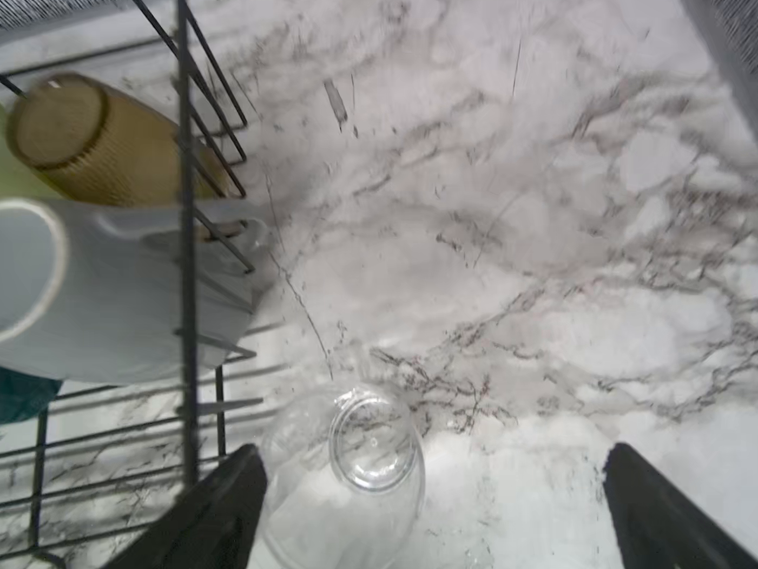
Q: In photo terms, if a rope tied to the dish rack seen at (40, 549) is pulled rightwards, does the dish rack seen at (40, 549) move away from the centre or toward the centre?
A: toward the centre
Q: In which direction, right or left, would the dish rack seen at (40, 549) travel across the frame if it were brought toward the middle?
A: right
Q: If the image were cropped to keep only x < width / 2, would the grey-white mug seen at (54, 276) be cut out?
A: no
